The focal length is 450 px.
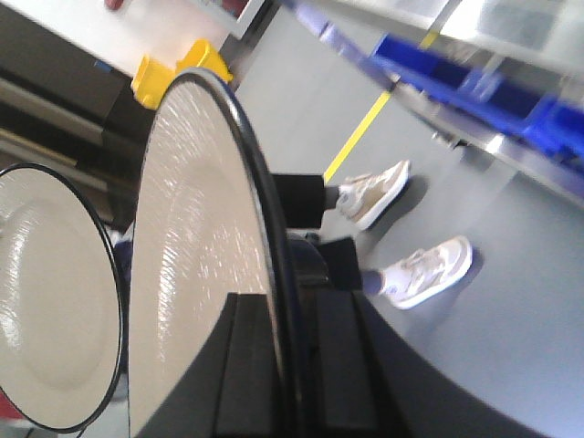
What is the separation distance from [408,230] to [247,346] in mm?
1391

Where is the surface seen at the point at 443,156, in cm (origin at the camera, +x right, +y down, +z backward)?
(49.0, -15.6, -145.4)

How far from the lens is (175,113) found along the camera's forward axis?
181mm

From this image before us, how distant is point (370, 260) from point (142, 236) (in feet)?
4.26

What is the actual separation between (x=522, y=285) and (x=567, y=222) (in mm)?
184

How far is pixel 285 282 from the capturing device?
3.62 inches

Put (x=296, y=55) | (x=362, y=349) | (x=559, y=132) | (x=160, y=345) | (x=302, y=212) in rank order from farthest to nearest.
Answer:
1. (x=296, y=55)
2. (x=302, y=212)
3. (x=559, y=132)
4. (x=160, y=345)
5. (x=362, y=349)

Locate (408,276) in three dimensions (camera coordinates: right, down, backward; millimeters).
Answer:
(312, 190, -1199)

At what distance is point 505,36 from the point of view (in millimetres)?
361

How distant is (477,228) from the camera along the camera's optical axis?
4.121 feet

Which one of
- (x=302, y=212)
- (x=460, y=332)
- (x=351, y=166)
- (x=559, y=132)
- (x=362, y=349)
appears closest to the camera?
(x=362, y=349)

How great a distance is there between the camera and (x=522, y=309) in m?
1.08

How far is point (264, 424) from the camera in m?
0.07

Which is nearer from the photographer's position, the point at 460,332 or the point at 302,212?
the point at 460,332

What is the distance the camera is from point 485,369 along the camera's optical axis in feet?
3.57

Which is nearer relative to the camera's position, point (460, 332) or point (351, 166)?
point (460, 332)

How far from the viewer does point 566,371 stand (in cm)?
96.5

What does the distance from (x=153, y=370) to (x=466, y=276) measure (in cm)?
113.5

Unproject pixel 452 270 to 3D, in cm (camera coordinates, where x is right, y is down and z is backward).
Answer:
(42.3, 17.3, -118.5)

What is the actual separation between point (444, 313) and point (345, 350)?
123.0cm

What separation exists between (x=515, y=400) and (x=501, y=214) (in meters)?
0.47

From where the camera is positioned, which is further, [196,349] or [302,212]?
[302,212]

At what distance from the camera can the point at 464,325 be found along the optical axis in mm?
1168
